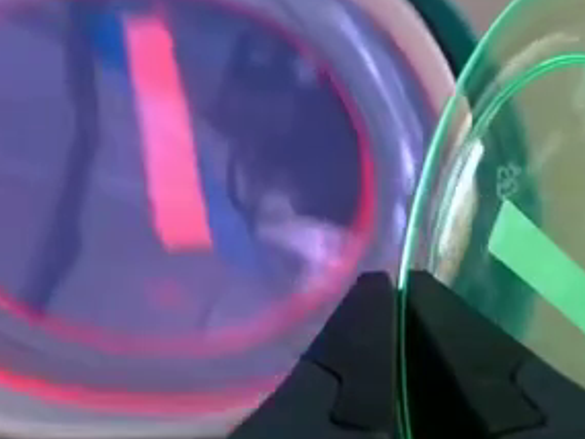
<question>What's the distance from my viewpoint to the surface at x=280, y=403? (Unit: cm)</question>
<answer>Somewhere near 6.6 cm.</answer>
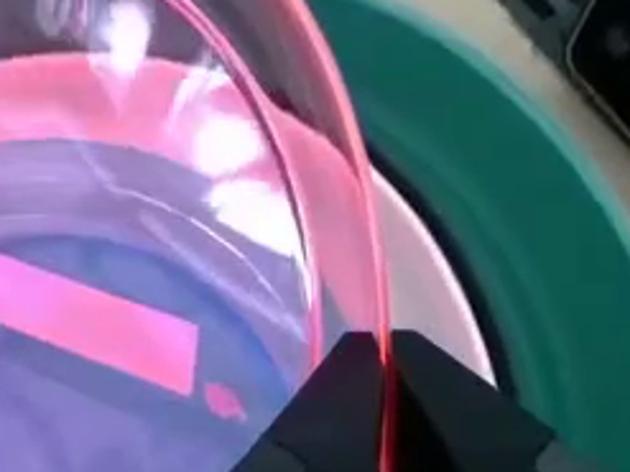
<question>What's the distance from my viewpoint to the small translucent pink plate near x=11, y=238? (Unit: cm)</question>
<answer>Somewhere near 14.8 cm.</answer>
